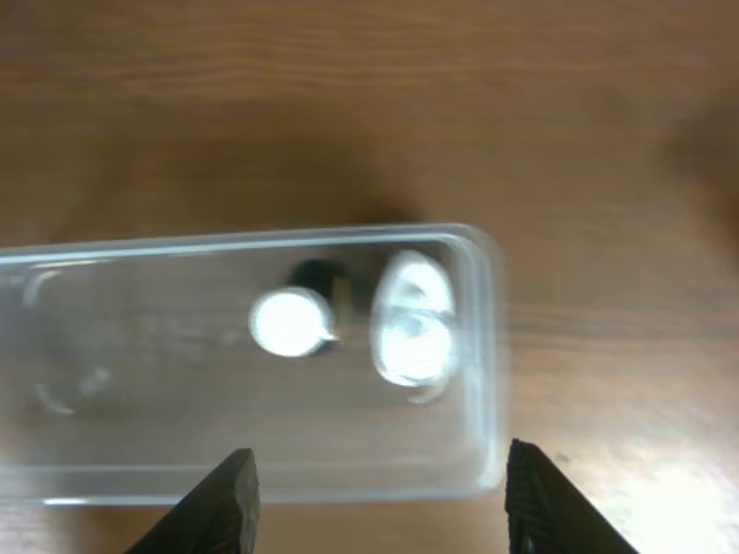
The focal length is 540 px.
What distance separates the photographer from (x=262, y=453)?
1.211 ft

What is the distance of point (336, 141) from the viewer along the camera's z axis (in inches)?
13.52

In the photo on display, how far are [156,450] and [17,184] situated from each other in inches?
8.11

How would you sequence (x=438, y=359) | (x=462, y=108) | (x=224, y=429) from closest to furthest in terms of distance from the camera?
(x=438, y=359)
(x=462, y=108)
(x=224, y=429)

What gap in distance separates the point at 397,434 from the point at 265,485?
10.0cm

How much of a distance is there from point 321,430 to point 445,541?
116mm

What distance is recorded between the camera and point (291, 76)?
341mm

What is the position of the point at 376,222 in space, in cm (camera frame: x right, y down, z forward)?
(0.4, -3.5, 34.8)

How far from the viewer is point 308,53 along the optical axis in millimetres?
339

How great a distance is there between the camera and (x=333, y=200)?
347 millimetres

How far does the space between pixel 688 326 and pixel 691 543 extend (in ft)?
0.489

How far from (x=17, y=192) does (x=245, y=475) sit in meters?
0.362

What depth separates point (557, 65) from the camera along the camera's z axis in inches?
13.05

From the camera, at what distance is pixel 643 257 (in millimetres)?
341

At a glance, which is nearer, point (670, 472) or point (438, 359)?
point (438, 359)

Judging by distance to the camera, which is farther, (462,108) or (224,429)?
(224,429)

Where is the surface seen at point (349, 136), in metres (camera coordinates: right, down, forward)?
(-0.013, -0.089, 0.343)

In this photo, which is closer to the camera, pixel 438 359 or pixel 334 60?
pixel 438 359

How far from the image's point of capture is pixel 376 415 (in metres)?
0.362

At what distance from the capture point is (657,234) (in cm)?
33.9

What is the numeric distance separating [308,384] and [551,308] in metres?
0.168

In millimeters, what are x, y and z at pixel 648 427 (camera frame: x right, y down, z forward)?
(184, 99, 353)

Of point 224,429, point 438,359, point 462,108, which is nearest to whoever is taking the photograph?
point 438,359
